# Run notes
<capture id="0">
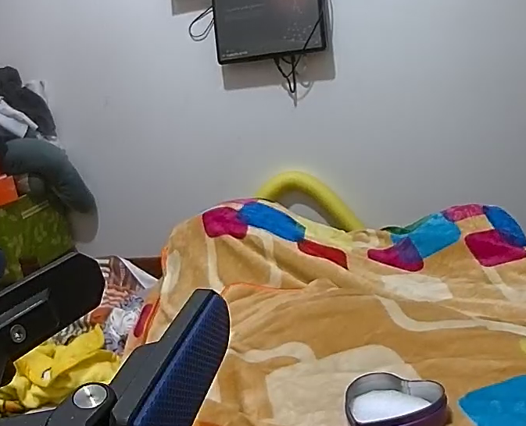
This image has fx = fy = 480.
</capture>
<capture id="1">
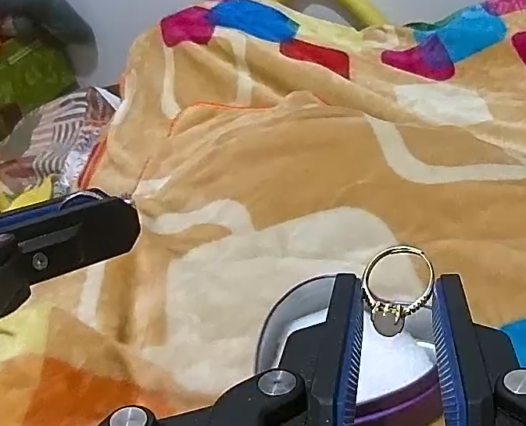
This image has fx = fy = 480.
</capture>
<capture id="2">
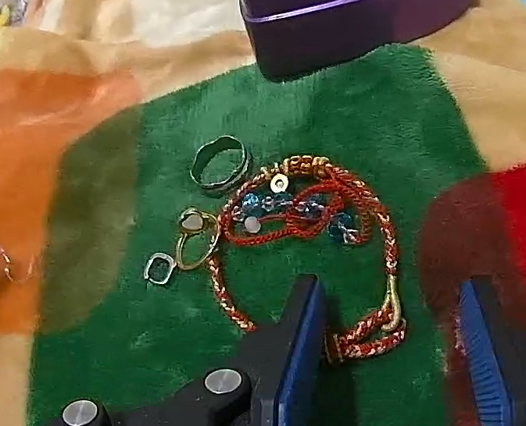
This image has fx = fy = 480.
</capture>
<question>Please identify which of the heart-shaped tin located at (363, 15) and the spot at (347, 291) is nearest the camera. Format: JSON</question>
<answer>{"estimate": "spot at (347, 291)"}</answer>
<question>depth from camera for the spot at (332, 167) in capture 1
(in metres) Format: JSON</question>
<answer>{"estimate_m": 0.37}</answer>
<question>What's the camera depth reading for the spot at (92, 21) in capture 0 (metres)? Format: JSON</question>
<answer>{"estimate_m": 1.81}</answer>
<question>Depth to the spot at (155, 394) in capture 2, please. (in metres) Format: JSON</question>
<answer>{"estimate_m": 0.12}</answer>
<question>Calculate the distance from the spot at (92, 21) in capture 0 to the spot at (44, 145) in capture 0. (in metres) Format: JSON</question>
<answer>{"estimate_m": 0.53}</answer>
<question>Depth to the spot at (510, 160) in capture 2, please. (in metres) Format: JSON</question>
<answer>{"estimate_m": 0.12}</answer>
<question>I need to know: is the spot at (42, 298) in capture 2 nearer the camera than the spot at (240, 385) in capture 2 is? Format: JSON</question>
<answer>{"estimate": false}</answer>
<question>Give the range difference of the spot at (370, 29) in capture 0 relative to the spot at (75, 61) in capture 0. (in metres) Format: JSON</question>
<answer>{"estimate_m": -0.31}</answer>
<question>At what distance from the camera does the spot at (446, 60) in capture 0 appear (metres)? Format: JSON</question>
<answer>{"estimate_m": 1.53}</answer>
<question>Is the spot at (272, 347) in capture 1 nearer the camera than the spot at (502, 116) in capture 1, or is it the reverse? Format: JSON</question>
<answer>{"estimate": "spot at (272, 347) in capture 1"}</answer>
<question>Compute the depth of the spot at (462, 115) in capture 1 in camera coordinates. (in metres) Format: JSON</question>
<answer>{"estimate_m": 0.55}</answer>
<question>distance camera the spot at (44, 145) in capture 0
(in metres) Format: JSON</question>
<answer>{"estimate_m": 1.83}</answer>
